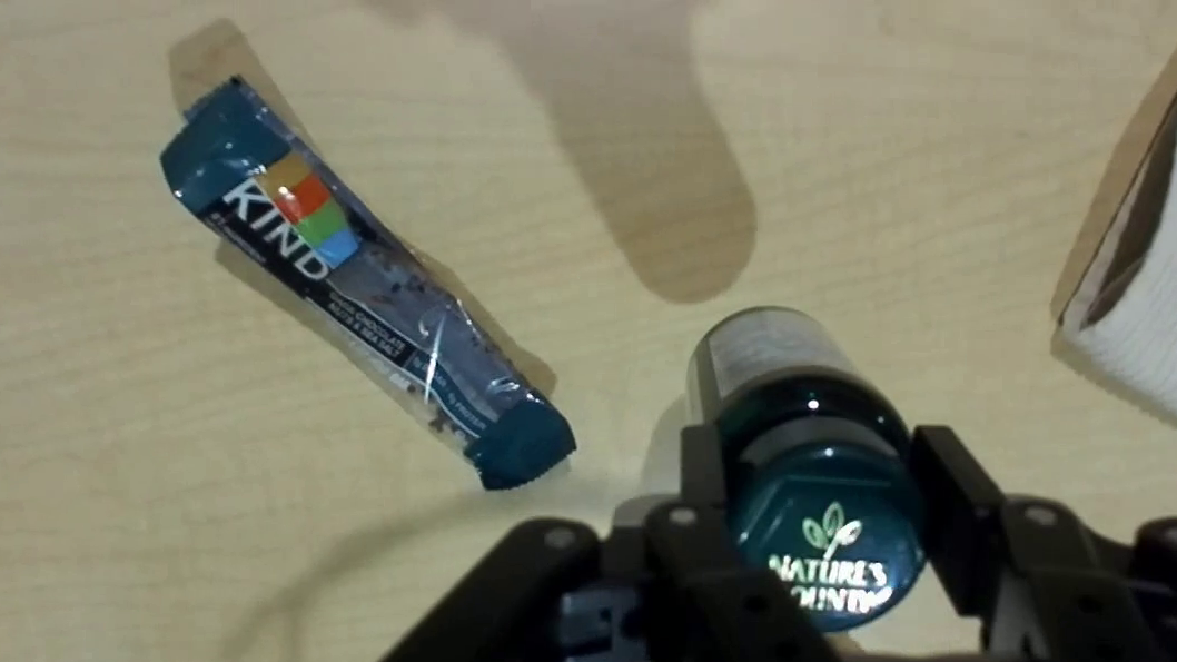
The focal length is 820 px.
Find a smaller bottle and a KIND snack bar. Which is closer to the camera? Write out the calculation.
Smaller bottle: pixel (814, 437), depth ≈ 15.3 cm
KIND snack bar: pixel (250, 179), depth ≈ 25.0 cm
Compare the depths: 15.3 < 25.0
Answer: smaller bottle
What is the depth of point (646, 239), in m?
0.30
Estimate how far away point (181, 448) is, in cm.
29.5
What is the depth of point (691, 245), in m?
0.31
